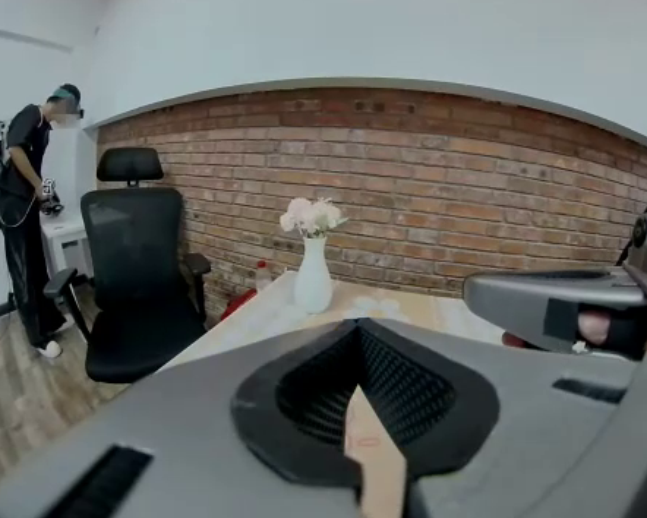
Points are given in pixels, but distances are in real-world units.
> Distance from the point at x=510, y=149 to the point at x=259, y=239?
109.4 centimetres
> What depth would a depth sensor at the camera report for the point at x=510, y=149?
55.5 centimetres
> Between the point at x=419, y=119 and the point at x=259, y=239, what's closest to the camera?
the point at x=419, y=119
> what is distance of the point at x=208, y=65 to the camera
66.5 centimetres
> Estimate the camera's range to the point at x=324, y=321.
57.2 centimetres
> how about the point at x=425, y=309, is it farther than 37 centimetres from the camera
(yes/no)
yes
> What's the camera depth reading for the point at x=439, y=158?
65.5 centimetres
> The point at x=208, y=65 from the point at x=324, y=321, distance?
107.5 centimetres
